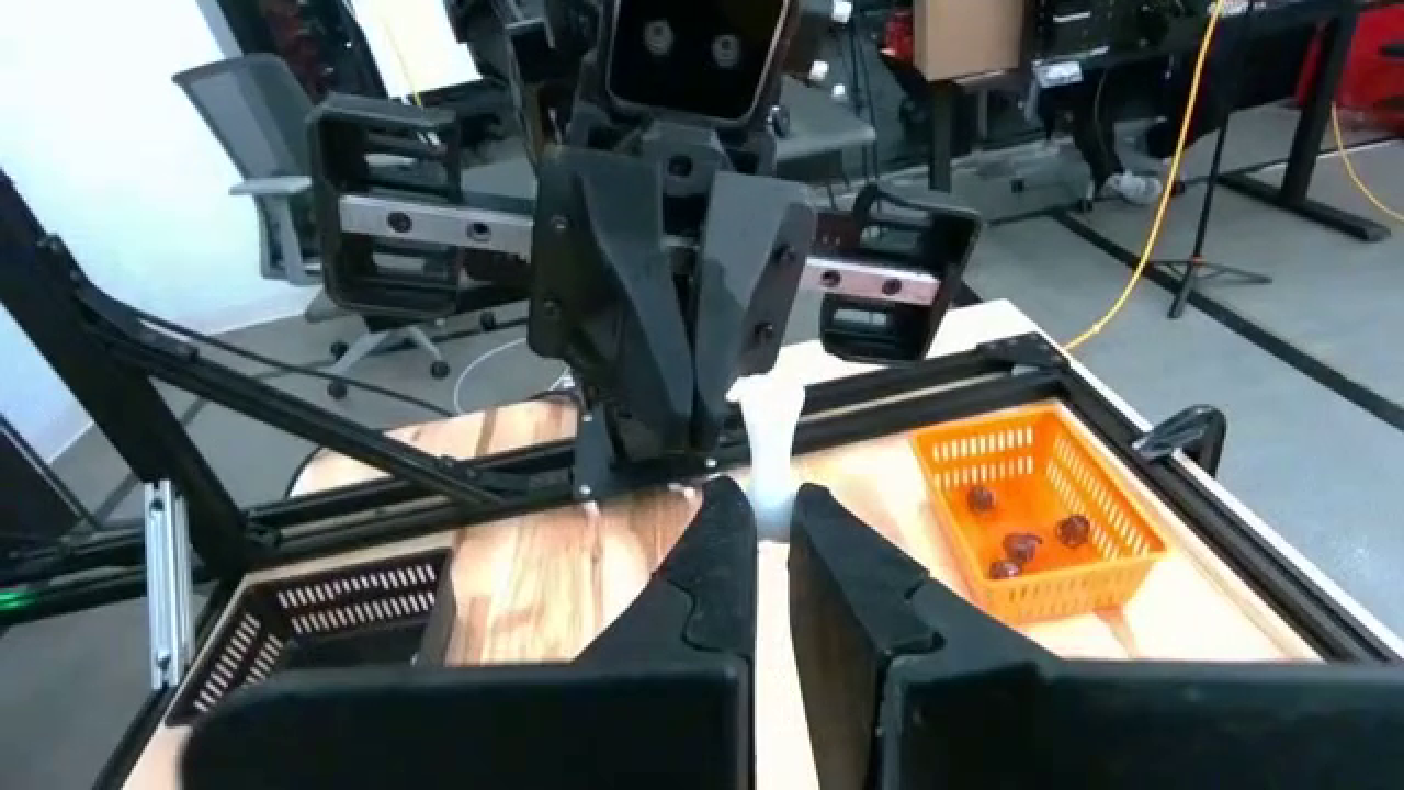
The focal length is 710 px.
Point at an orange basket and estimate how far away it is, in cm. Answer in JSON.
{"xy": [1012, 453], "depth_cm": 53.4}
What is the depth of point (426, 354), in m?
2.797
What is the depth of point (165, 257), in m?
2.750
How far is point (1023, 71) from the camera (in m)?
2.030
